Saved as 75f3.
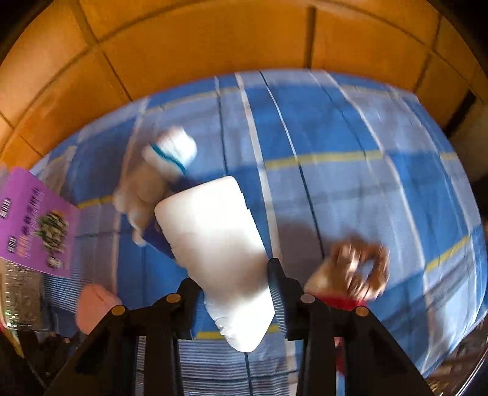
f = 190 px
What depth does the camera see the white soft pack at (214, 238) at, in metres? About 0.091 m from the camera.
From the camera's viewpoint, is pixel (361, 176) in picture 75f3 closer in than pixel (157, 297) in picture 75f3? No.
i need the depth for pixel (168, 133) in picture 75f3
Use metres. Around 0.160 m.
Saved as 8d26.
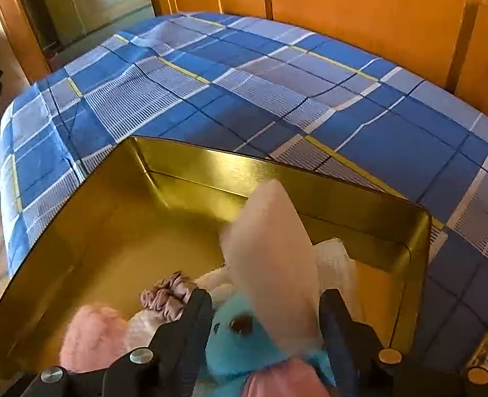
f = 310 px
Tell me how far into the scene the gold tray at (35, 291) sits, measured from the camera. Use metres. Its depth is about 0.216 m.
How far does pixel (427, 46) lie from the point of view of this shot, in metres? Around 0.344 m.
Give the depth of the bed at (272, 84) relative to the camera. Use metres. Roughly 0.384 m.
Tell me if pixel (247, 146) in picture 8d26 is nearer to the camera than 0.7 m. Yes.
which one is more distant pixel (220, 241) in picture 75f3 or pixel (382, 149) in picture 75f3 Pixel (382, 149) in picture 75f3 is further.
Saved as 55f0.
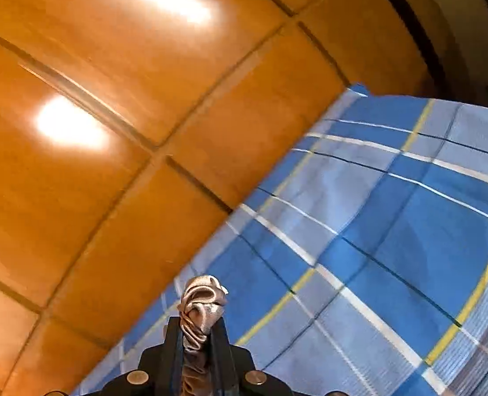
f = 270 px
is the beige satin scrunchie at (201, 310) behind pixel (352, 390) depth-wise No.
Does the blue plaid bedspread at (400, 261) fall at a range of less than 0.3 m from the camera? Yes.
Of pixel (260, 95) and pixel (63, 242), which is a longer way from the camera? Pixel (260, 95) is deeper.
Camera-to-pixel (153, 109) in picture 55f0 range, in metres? The depth is 0.399 m.
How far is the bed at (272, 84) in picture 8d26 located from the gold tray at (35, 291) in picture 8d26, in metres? That's roughly 0.356 m.
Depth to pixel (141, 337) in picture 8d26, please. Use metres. Depth: 0.169 m.
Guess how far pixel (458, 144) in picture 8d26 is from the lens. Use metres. 0.278 m from the camera.
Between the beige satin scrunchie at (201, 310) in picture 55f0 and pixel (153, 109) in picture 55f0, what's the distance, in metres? Just about 0.376 m.
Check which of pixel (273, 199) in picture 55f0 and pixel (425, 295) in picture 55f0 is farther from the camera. It would be pixel (273, 199) in picture 55f0.
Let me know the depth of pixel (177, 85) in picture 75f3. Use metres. Around 0.268 m.
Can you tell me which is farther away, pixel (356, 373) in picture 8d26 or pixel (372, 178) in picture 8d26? Pixel (372, 178) in picture 8d26, it's more distant.
